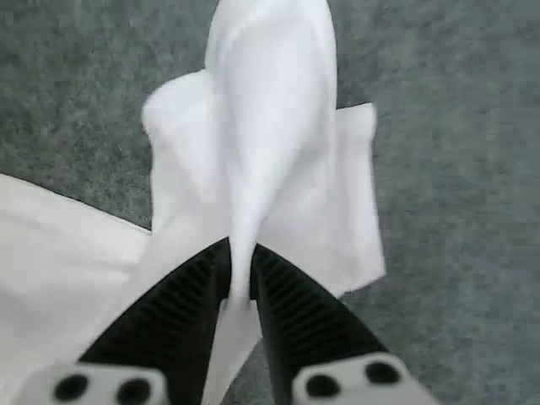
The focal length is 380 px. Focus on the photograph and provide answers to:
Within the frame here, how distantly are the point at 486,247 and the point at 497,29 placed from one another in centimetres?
12.9

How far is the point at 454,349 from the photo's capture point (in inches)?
10.38

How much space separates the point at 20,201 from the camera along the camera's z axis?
0.200 meters

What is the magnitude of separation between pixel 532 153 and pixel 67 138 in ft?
0.876

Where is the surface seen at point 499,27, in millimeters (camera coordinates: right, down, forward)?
(128, -92, 209)

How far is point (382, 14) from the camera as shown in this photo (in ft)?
0.660

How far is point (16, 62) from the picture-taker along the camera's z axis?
0.626 feet

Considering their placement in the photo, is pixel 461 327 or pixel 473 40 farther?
pixel 461 327

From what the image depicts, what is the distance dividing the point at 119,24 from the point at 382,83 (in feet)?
0.463

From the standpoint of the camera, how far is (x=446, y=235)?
24.0 cm

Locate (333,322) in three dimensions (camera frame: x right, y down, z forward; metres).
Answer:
(0.017, 0.031, 0.094)

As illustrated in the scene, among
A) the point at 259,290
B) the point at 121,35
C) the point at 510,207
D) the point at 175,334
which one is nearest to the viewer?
the point at 175,334

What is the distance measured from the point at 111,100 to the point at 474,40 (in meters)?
0.198

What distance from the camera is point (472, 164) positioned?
0.757ft

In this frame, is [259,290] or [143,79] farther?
[143,79]

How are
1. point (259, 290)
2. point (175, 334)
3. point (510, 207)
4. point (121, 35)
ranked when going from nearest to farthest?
point (175, 334) < point (259, 290) < point (121, 35) < point (510, 207)

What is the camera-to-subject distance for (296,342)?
89 mm

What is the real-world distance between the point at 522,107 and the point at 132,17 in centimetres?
22.1

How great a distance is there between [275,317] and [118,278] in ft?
0.445

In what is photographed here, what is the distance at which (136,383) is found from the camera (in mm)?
73

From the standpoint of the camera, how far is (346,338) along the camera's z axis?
3.49 inches

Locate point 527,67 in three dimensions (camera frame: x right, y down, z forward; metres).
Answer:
(0.149, -0.073, 0.217)

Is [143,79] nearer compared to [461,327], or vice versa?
[143,79]
